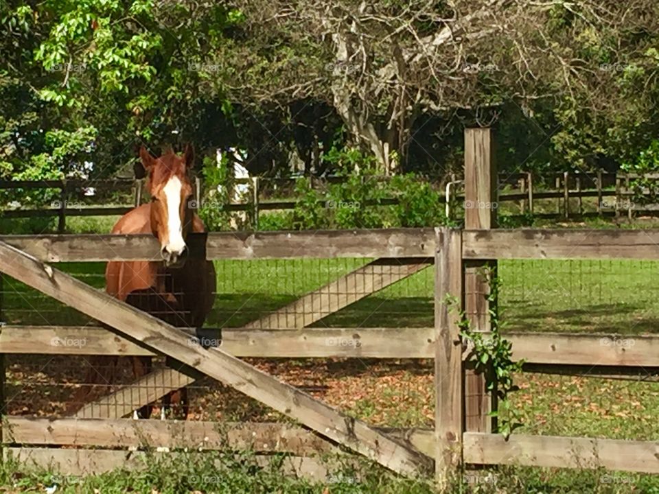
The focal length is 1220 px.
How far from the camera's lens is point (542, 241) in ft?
24.1

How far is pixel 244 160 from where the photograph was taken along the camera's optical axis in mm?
62344

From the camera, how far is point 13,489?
8188mm

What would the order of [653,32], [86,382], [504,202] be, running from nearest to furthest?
[86,382] → [653,32] → [504,202]

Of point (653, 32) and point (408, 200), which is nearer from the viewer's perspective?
point (408, 200)

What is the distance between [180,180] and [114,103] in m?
18.8

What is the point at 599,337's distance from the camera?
7266 mm

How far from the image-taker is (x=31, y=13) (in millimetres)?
14586

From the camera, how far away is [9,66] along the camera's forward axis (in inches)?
593

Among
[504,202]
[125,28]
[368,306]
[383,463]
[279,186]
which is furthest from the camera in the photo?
[279,186]

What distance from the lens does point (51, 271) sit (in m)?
8.22

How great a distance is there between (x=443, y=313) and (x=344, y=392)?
5541mm

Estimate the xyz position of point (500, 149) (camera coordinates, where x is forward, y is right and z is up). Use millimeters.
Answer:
(59156, 8294, 4704)

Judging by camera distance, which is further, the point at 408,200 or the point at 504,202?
the point at 504,202

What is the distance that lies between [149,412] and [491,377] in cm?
339

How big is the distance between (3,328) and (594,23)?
2730 cm

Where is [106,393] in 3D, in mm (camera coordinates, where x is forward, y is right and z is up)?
(9742, -1777, -1169)

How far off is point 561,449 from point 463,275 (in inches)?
47.2

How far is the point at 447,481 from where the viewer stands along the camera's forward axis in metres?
7.48

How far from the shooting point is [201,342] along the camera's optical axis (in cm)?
798

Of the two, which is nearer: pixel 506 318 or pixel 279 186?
pixel 506 318

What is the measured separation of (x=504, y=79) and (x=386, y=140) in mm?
6011

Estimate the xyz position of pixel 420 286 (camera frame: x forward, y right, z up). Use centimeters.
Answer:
(2373, 177, -77)
